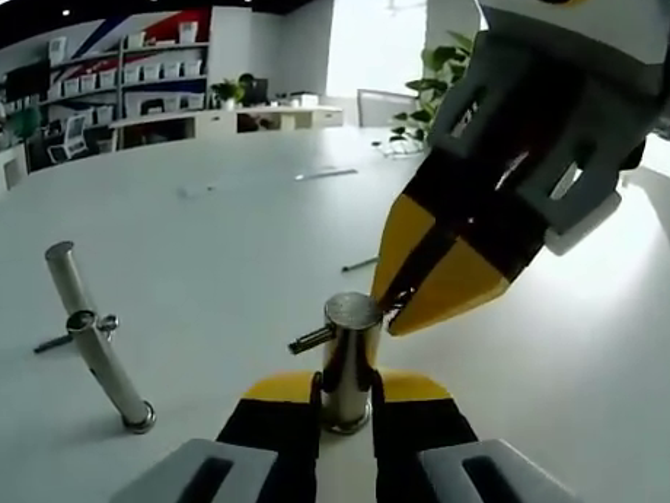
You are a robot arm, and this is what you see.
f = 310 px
Operator: Going by depth from the camera, is point <392, 112> the nearer one relative to point <596, 174>?
Robot: No.
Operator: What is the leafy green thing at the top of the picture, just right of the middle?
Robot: It is a plant with broad green leaves.
Operator: What's the depth of the held metal pin at <348, 352> in this frame?
Robot: 10.0 cm.
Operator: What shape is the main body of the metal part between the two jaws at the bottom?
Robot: It is a cylinder with a flat, round top.
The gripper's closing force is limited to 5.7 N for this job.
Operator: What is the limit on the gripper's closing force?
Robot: The closing force is limited to 5.7 N.
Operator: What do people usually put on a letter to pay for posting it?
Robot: A postage stamp.
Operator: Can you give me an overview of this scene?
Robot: Two yellow-tipped black and grey grippers are working around a shiny metal part on a large white table. More metal parts stand on the left side of the table. Behind it is a bright office with shelves, desks, chairs and green plants.
